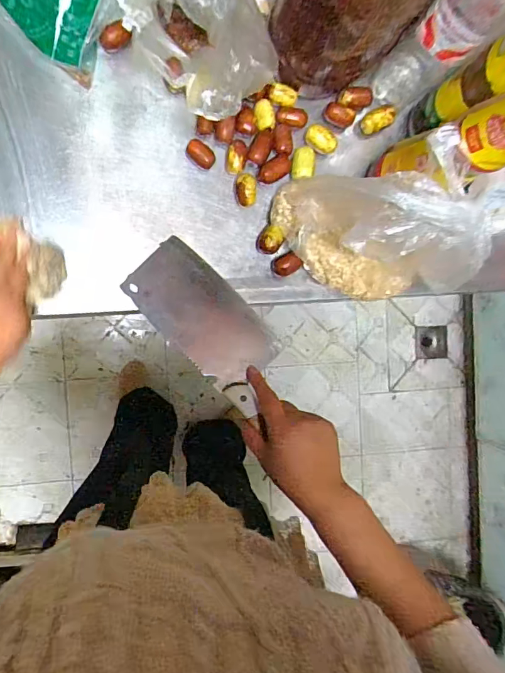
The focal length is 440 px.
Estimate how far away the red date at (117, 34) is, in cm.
51.8
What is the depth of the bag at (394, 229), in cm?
47.6
